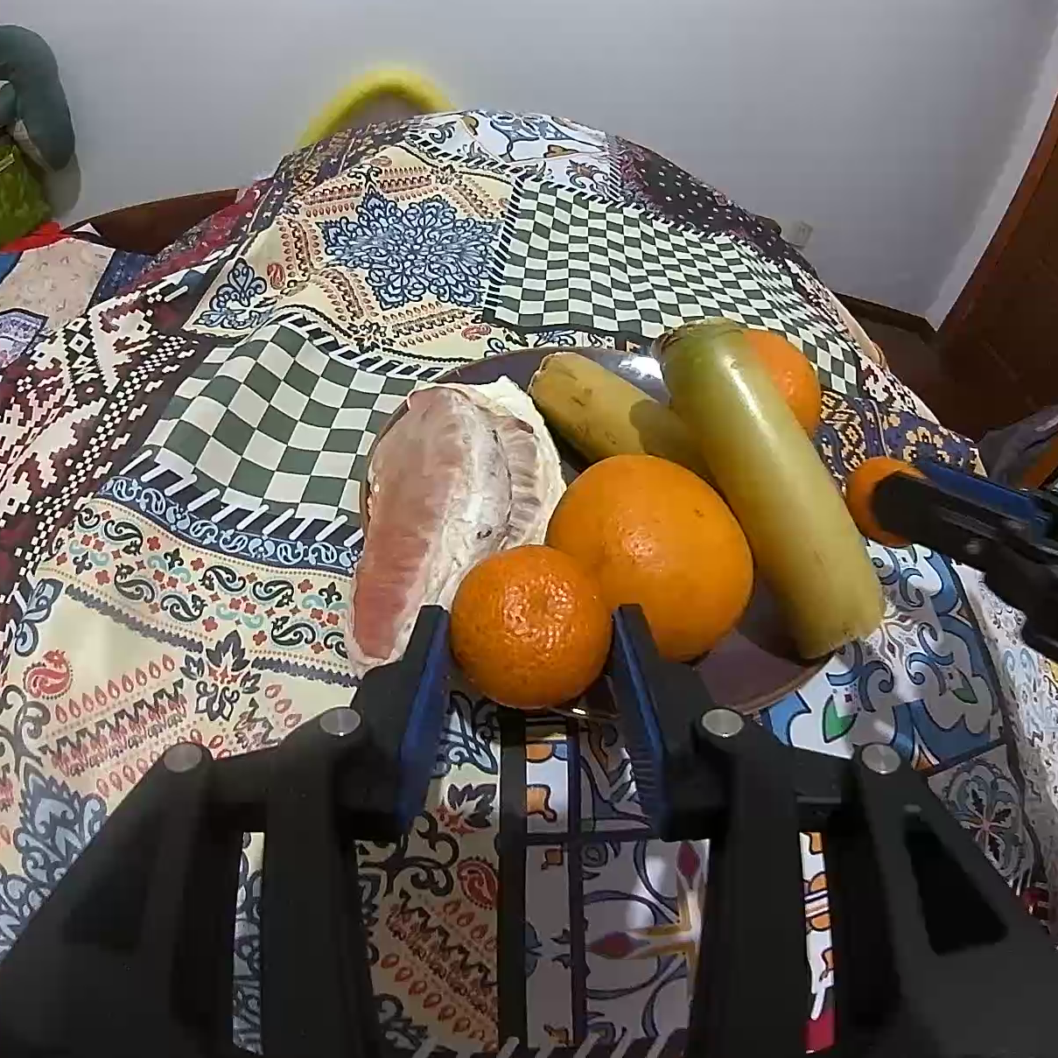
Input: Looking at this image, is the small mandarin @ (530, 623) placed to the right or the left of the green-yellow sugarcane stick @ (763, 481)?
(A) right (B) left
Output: (B) left
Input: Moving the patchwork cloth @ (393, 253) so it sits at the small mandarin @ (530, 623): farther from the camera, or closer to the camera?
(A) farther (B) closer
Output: (B) closer
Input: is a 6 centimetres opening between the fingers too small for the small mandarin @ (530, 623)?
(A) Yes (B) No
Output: (B) No
